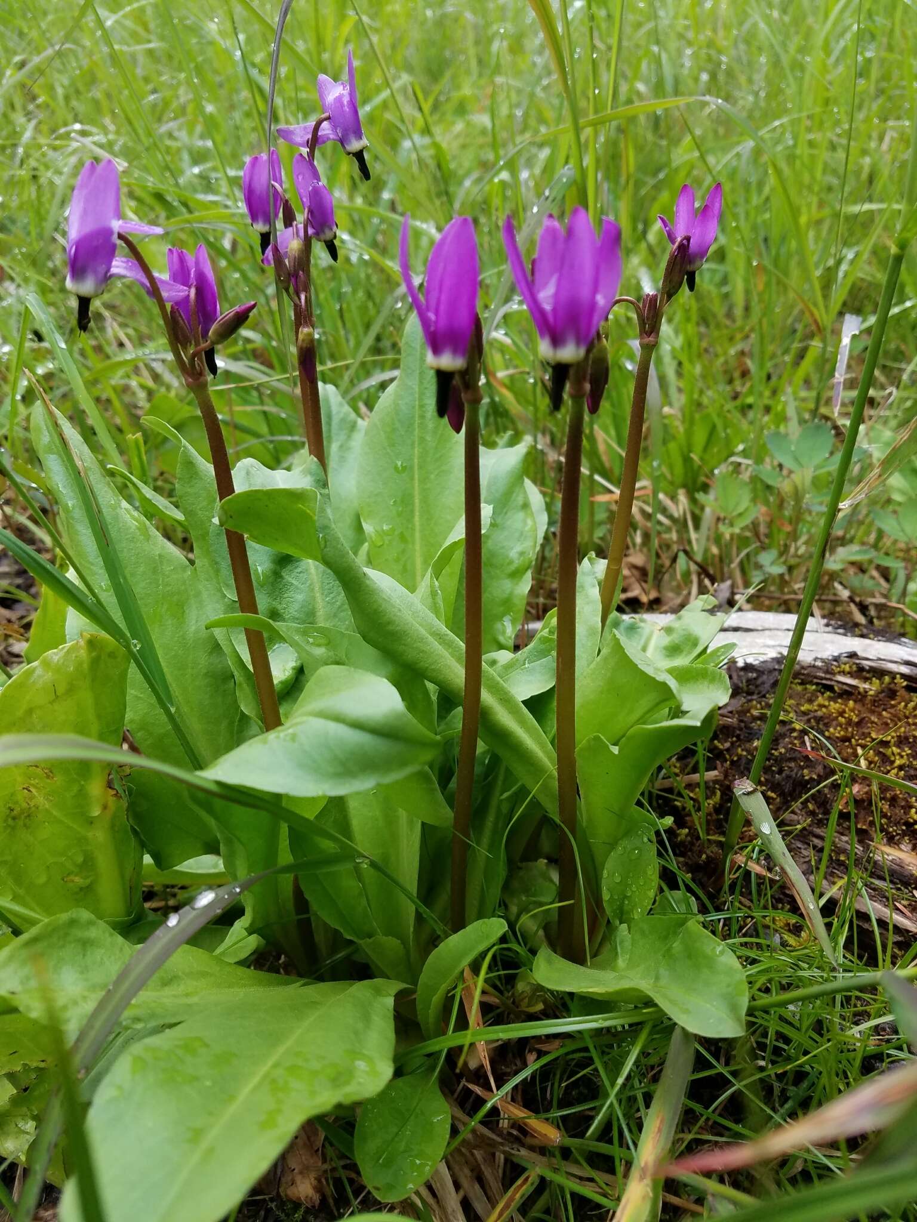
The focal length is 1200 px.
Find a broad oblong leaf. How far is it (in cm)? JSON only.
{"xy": [414, 641], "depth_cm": 16.9}
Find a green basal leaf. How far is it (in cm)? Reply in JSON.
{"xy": [171, 639], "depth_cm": 19.8}
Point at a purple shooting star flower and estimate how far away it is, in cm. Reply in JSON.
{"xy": [445, 299], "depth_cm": 13.9}
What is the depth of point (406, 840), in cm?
19.2
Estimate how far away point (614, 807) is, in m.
0.187
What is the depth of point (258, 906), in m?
0.186
